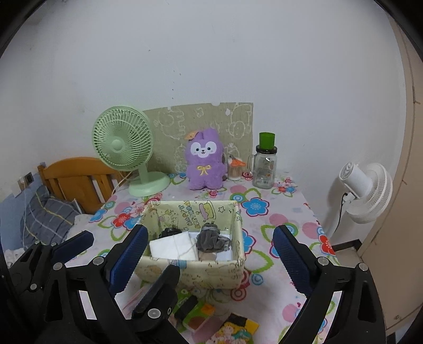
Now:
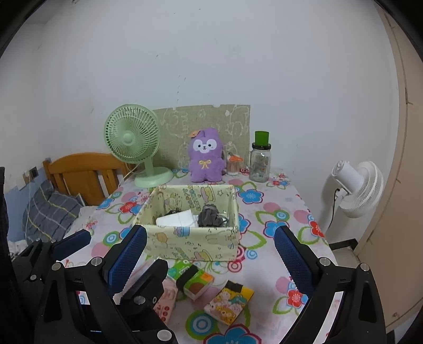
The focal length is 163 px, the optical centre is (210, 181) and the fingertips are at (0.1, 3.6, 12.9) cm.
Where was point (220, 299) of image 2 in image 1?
[222, 334]
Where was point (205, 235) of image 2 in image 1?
[204, 268]
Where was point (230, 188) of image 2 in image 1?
[233, 204]
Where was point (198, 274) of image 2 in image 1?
[198, 306]
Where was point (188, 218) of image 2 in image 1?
[185, 242]
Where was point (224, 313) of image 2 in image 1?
out of view
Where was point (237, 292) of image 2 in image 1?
[241, 325]
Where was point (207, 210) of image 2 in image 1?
[207, 231]
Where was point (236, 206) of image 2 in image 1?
[240, 226]
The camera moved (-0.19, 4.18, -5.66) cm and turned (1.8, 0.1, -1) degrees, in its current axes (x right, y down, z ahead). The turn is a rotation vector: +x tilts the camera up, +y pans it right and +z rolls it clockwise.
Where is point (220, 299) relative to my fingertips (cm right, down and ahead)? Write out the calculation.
Match in image 1: (222, 334)
Lens distortion: too large to triangulate
Estimated depth ≈ 20.8 cm
Right of the camera ≈ 1.6 cm
Down from the camera ≈ 18.7 cm
From the fingertips = (right, down, depth) − fingertips = (1.6, 18.7, 20.8) − (0.1, 3.6, 12.9) = (1.5, 15.1, 7.9) cm
Would the fingertips close on that exact spot? no
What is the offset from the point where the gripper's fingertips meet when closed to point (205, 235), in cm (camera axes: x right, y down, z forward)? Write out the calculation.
Match in image 1: (204, 268)
Lens distortion: too large to triangulate
Estimated depth ≈ 26.3 cm
Right of the camera ≈ -0.8 cm
Down from the camera ≈ 9.0 cm
From the fingertips = (right, down, depth) − fingertips = (-0.8, 9.0, 26.3) − (0.1, 3.6, 12.9) = (-0.9, 5.4, 13.4) cm
Would the fingertips close on that exact spot? no
